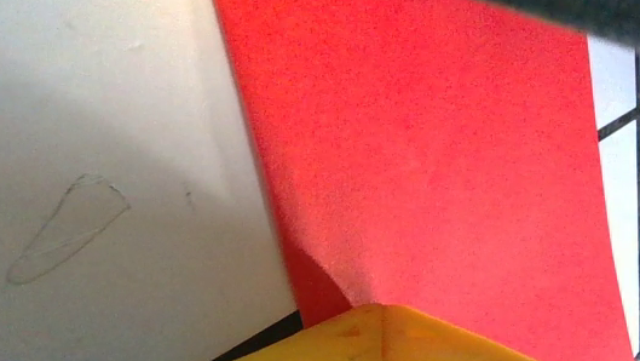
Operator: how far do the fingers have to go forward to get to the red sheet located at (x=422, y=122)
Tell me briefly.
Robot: It's 0.8 inches.
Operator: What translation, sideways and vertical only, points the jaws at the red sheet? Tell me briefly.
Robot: I'd say 0.4 inches to the right and 1.4 inches up.
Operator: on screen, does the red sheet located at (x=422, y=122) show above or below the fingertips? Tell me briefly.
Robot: In the picture, the red sheet located at (x=422, y=122) is above the fingertips.
